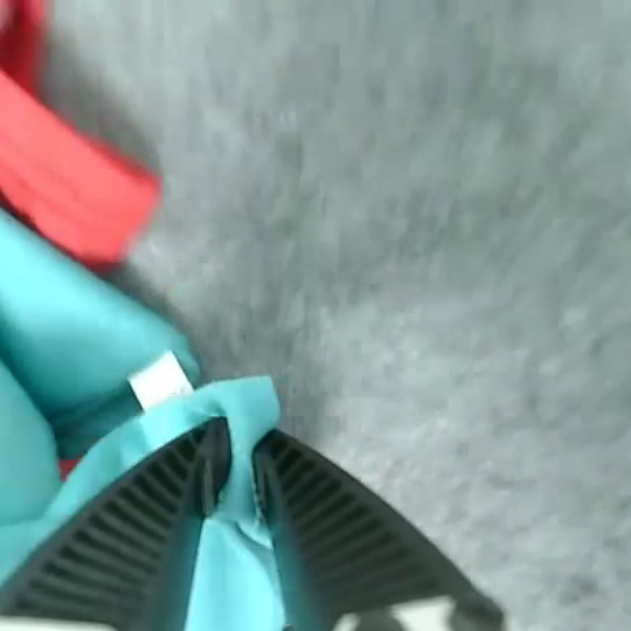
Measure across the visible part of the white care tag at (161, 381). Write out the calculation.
Real size ≈ 1.3 cm
Edge pixels: (136, 396), (182, 370)
Size in the image = √((182 - 136)² + (396 - 370)²) = 53 px
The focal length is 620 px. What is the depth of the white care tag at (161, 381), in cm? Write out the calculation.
Distance = focal length · real size / size in the image = 620 · 1.3 / 53 = 15.2 cm
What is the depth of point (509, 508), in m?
0.16
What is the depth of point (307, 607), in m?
0.08
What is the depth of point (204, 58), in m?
0.15
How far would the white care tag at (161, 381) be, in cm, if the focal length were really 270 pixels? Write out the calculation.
Distance = focal length · real size / size in the image = 270 · 1.3 / 53 = 6.6 cm
